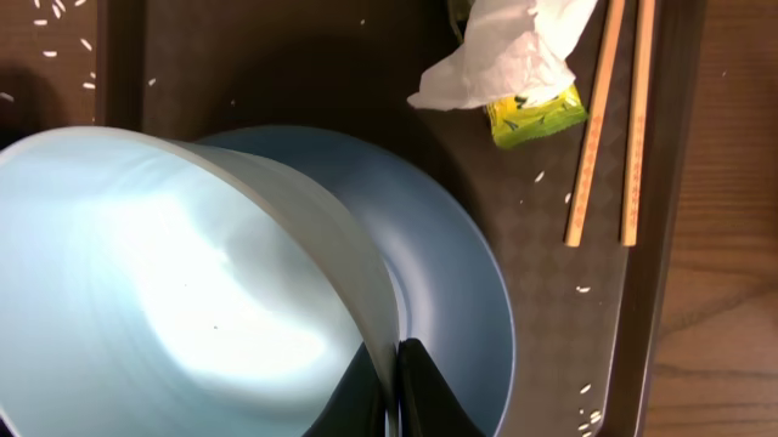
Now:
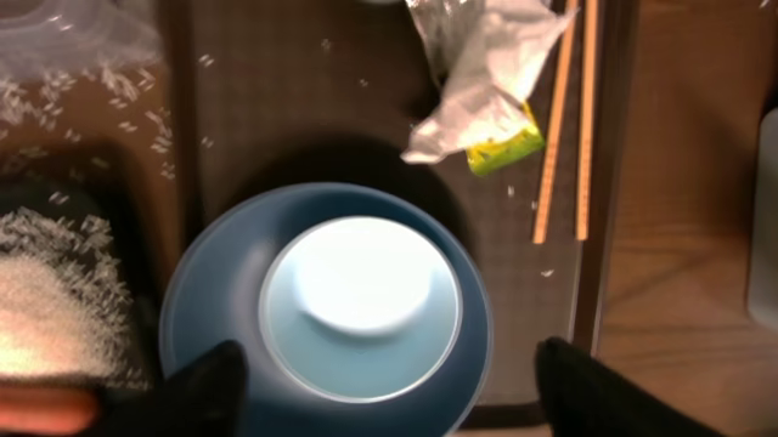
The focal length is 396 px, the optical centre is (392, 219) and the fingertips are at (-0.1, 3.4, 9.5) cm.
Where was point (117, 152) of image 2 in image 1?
[31, 83]
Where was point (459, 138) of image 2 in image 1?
[482, 93]
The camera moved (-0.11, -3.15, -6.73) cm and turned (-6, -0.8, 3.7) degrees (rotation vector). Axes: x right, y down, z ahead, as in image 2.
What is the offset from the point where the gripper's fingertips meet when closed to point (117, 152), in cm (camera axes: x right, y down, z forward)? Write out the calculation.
Same point in image 1: (31, 83)
Lens distortion: small
Without the rotation = (31, 83) rotated by (6, 0.8, -3.7) degrees = (18, 61)
Disparity in x = 18 - 117 = -99 px
Pixels from centre = 18 - 392 = -374 px
Depth = (focal length * move right - pixels from centre * move ahead) / disparity = (396 * (-0.11) - (-374) * (-6.73)) / (-99) = (-43.56 - 2517.02) / (-99) = -2560.58 / (-99) = 25.9 cm
Right of the camera ≈ -18.2 cm
Down from the camera ≈ -4.5 cm
Offset = (right, down, depth) - fingertips = (-18.2, -4.5, 25.9) - (-0.1, 3.4, 9.5) = (-18.1, -7.9, 16.4) cm
Between the fingers? no
